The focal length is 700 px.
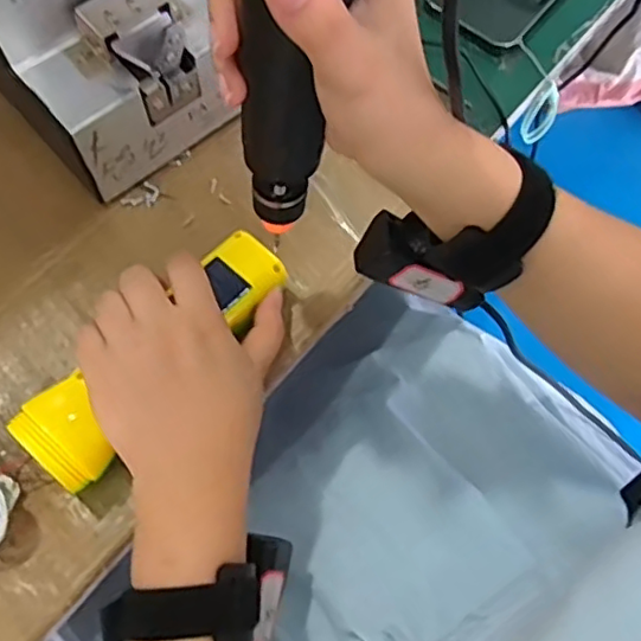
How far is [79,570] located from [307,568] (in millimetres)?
138

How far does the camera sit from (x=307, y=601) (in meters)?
0.432

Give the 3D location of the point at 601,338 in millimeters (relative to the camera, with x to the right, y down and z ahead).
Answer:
(141, 9, 345)

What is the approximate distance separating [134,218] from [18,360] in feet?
0.355

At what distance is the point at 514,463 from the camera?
1.571ft

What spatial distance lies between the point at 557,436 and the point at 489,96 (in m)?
0.242

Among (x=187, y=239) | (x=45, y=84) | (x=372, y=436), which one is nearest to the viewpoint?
(x=45, y=84)

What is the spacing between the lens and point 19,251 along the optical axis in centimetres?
43.9

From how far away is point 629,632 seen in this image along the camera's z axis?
212 mm

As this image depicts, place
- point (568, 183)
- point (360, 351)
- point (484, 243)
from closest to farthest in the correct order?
point (484, 243) < point (360, 351) < point (568, 183)

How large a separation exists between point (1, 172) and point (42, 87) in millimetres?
85

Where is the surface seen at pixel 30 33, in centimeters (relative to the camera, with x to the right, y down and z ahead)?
(-15.8, -15.7, 38.0)

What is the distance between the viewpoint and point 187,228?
442mm

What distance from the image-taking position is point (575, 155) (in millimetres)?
1372

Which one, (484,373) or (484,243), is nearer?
(484,243)

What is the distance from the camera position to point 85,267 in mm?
432

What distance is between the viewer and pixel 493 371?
1.703 ft

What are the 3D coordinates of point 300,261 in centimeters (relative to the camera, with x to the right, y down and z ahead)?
(-1.2, -3.8, 44.1)

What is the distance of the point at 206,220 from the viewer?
0.444 m

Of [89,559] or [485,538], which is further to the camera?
[485,538]

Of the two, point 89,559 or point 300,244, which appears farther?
point 300,244

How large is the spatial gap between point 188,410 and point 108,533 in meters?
0.087

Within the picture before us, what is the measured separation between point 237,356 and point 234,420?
0.034 m
